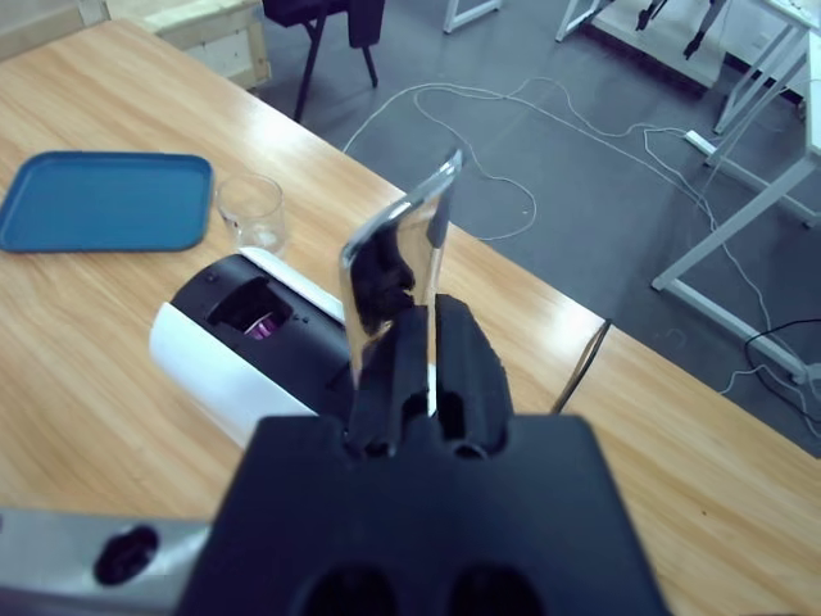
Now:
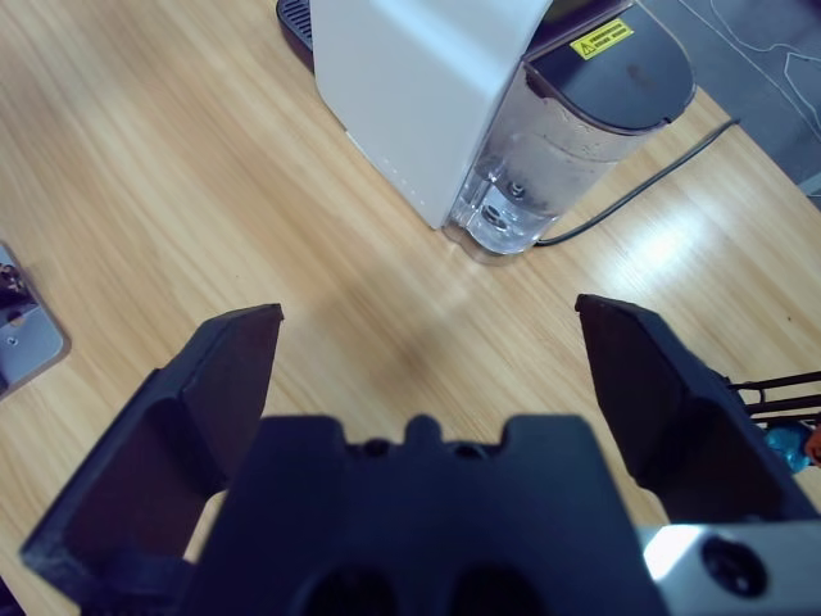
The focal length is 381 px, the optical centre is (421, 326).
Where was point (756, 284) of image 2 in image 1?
[666, 488]
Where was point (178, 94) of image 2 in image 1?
[99, 489]
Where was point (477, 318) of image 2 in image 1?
out of view
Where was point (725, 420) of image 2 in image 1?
on the gripper
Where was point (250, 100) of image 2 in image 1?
[172, 471]
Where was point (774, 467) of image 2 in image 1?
on the gripper
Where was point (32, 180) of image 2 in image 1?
out of view
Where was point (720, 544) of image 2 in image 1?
on the gripper
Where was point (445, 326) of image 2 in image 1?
out of view
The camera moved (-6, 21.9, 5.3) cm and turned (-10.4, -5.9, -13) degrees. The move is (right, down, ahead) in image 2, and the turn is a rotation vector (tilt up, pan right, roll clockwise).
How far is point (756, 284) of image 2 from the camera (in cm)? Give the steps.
In image 1: (666, 488)
Lens distortion: small
With the camera's turn undone = (666, 488) rotated by (10.4, 5.9, 13) degrees = (668, 473)
Shift in y = 473 − 284 = 189 px
Pixels from centre = 473 − 326 = 147 px
Depth = (focal length × move down − pixels from centre × move ahead) ÷ shift = (381 × 21.9 − 147 × 5.3) ÷ 189 = (8343.9 − 779.1) ÷ 189 = 7564.8 ÷ 189 = 40.0 cm
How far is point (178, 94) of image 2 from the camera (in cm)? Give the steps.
In image 1: (99, 489)
Lens distortion: small
With the camera's turn undone = (99, 489) rotated by (10.4, 5.9, 13) degrees = (155, 342)
Shift in y = 342 − 94 = 248 px
Pixels from centre = 342 − 326 = 16 px
Depth = (focal length × move down − pixels from centre × move ahead) ÷ shift = (381 × 21.9 − 16 × 5.3) ÷ 248 = (8343.9 − 84.8) ÷ 248 = 8259.1 ÷ 248 = 33.3 cm
